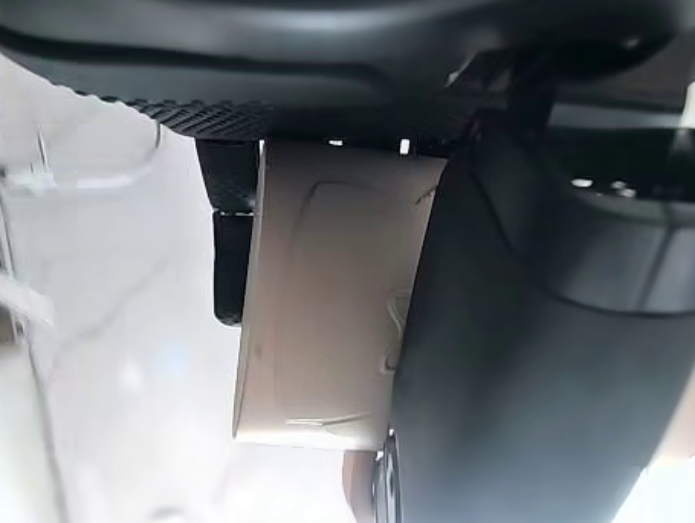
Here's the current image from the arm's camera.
**Question:** Point (536, 8) — depth? Measure in centimeters.
**Answer:** 4.8 centimetres

**Question:** Taking depth into account, what's the distance between point (536, 8) and point (367, 430)? Measure in centimeters.
**Answer:** 7.5 centimetres

**Question:** Along the viewing direction, how far away is point (425, 334)? Measure in centimeters.
**Answer:** 7.6 centimetres

**Question:** Compared with point (437, 95), is point (205, 124) closer to the camera? Write 1 for yes and 0 for no.
**Answer:** 0

**Question:** Estimate the distance that separates point (329, 191) and point (425, 334). Measure in centimeters.
**Answer:** 3.7 centimetres

